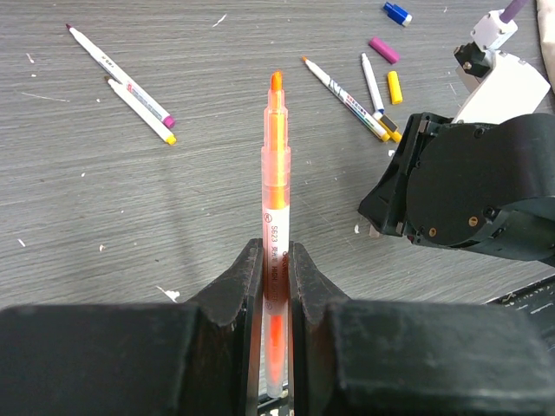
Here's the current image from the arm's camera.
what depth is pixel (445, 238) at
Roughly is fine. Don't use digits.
Eight inches
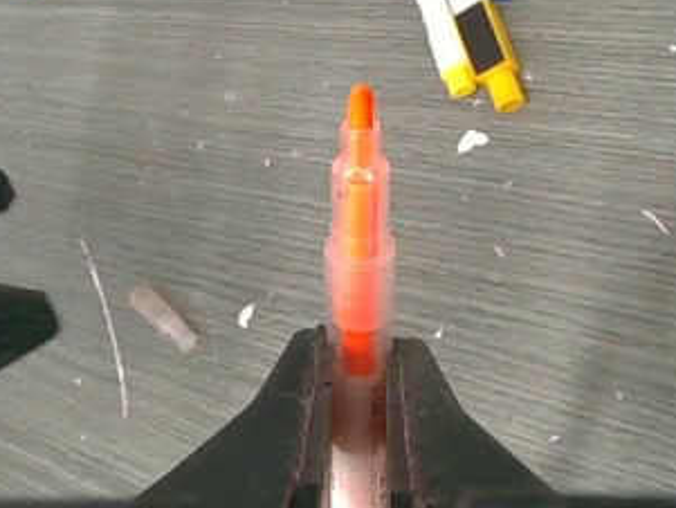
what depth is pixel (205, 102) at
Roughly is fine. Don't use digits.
Fourteen inches
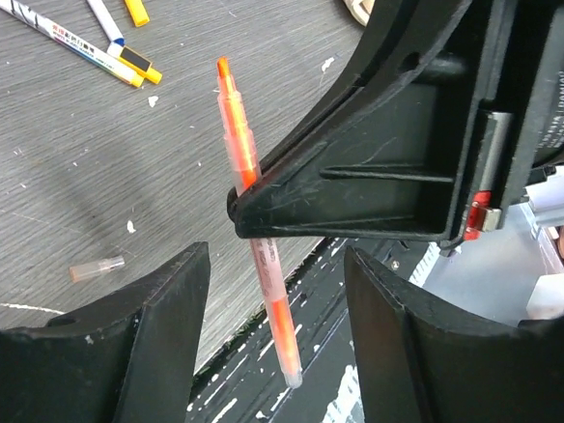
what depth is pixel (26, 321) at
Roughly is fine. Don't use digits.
Nine inches
